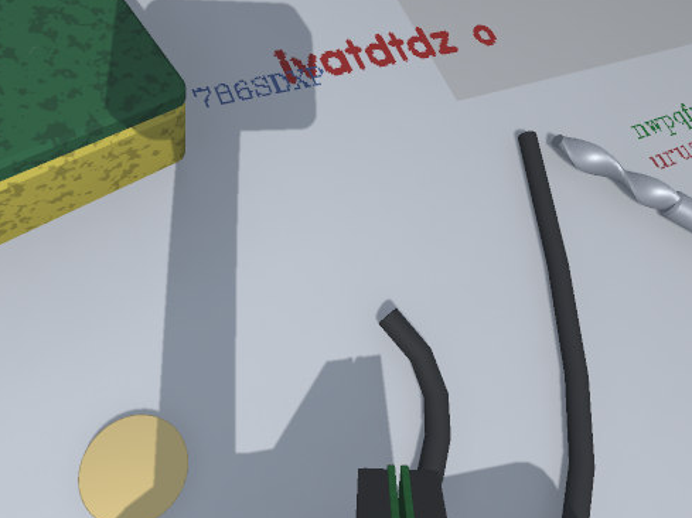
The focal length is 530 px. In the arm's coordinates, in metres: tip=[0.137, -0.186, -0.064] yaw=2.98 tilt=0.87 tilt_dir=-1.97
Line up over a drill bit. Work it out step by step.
Drill bit: at (667, 201)
Going straight down, the gripper lands at: (354, 500)
Gap right in the image ≈ 0.105 m
Gap up in the image ≈ 0.090 m
Image right, in the arm's axes = (cos(yaw), sin(yaw)) = (cos(2.98), sin(2.98)) = (-0.987, 0.161)
Image up, in the arm's axes = (-sin(yaw), cos(yaw)) = (-0.161, -0.987)
Move = gap right * image right + gap up * image up = 0.105 * (-0.987, 0.161) + 0.090 * (-0.161, -0.987) = (-0.118, -0.072) m
New position = tip + move = (0.137, -0.186) + (-0.118, -0.072) = (0.019, -0.258) m
Distance to move = sqrt((-0.118)^2 + (-0.072)^2) = 0.138 m
Lined up already (within 0.02 m)? 0.138 >= 0.02, so no
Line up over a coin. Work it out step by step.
Coin: at (133, 472)
Going straight down, the gripper lands at: (354, 500)
Gap right in the image ≈ -0.048 m
Gap up in the image ≈ 0.004 m
Image right, in the arm's axes = (cos(yaw), sin(yaw)) = (cos(2.98), sin(2.98)) = (-0.987, 0.161)
Image up, in the arm's axes = (-sin(yaw), cos(yaw)) = (-0.161, -0.987)
Move = gap right * image right + gap up * image up = -0.048 * (-0.987, 0.161) + 0.004 * (-0.161, -0.987) = (0.047, -0.012) m
New position = tip + move = (0.137, -0.186) + (0.047, -0.012) = (0.184, -0.198) m
Distance to move = sqrt(0.047^2 + (-0.012)^2) = 0.049 m
Lined up already (within 0.02 m)? 0.049 >= 0.02, so no
